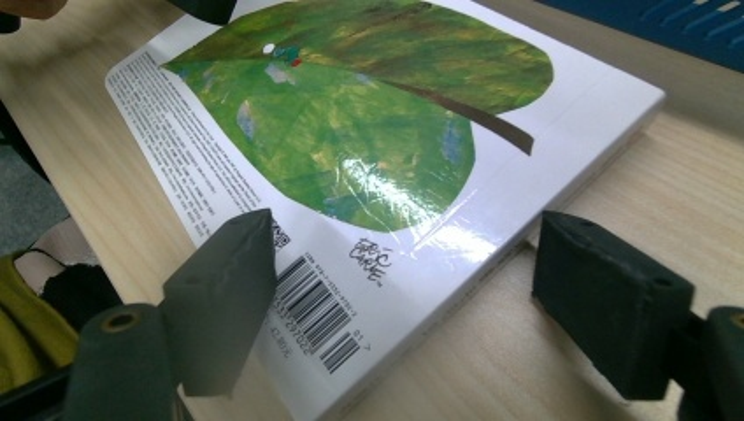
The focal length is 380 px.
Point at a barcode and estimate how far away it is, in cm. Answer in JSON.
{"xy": [306, 300], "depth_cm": 9.3}
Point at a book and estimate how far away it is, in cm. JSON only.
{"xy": [395, 118], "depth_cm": 11.9}
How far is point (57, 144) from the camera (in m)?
0.184
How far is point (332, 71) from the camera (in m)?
0.146
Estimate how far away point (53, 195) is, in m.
1.283
